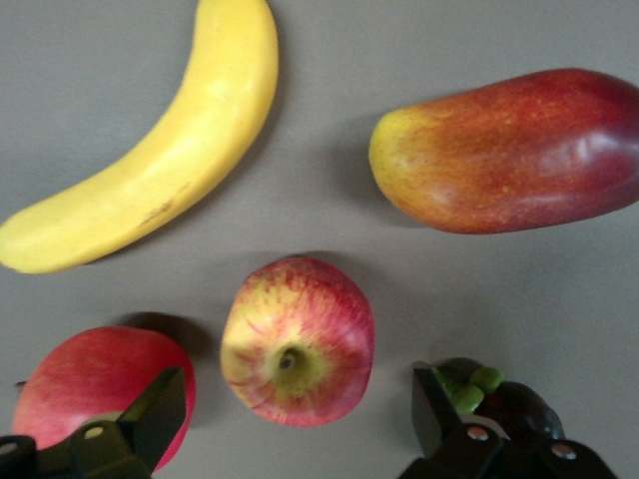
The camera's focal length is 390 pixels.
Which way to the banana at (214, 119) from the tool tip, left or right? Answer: Left
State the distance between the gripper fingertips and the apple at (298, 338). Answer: Around 2.6 cm
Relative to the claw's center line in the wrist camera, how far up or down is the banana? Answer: 11.5 cm up
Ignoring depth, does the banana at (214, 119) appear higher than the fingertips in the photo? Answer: Yes
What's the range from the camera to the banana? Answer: Around 16.7 cm
